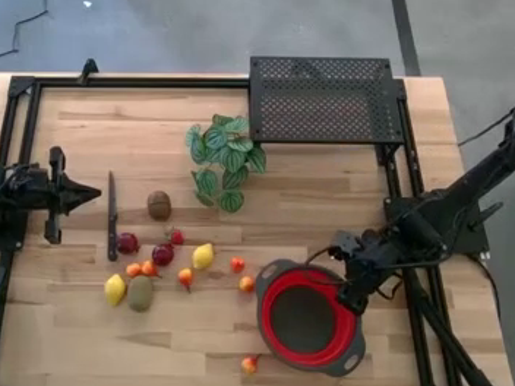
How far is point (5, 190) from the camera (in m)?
0.82
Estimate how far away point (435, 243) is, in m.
0.72
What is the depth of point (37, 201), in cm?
83.8
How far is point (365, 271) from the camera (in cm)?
74.2
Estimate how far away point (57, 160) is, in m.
0.89
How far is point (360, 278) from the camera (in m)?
0.75
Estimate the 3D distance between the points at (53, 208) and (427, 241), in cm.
63.9
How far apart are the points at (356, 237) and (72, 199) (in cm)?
53.4
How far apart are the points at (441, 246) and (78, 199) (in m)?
0.62
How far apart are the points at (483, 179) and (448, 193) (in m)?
0.05
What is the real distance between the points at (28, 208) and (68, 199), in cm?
7.5
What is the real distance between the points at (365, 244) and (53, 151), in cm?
61.0
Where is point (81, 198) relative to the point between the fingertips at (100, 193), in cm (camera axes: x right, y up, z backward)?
-3.2, -0.7, 1.7
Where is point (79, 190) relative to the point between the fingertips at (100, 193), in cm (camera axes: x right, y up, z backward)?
-3.6, 0.6, 1.2
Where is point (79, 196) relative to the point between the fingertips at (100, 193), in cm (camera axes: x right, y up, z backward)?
-3.5, -0.4, 1.7
